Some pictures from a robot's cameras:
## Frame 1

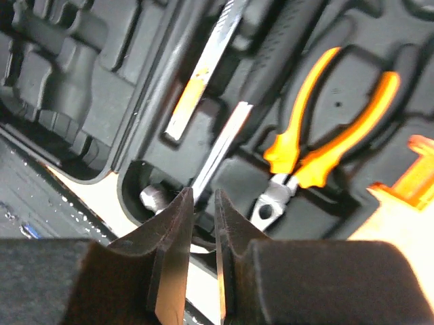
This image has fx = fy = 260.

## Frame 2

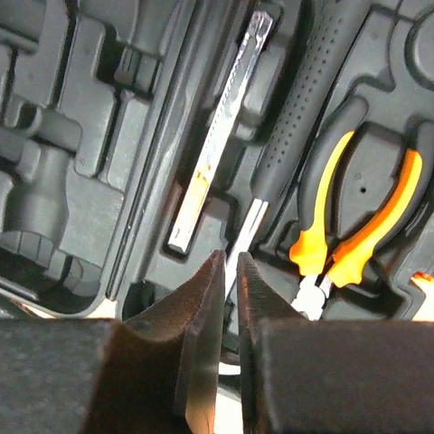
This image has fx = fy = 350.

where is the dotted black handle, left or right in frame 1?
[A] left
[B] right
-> B
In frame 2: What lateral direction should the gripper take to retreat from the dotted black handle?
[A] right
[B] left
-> B
